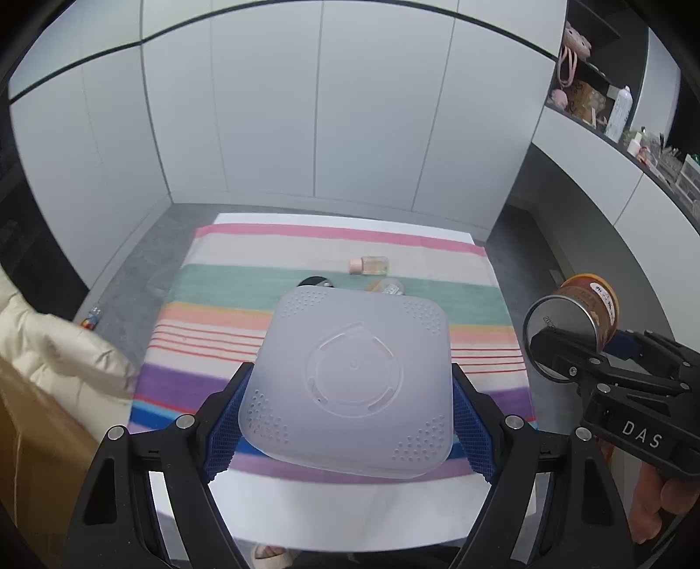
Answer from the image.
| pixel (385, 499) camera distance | 23.0cm |
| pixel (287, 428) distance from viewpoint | 8.5cm |
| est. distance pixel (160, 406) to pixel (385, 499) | 29.5cm |
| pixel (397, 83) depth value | 75.5cm |
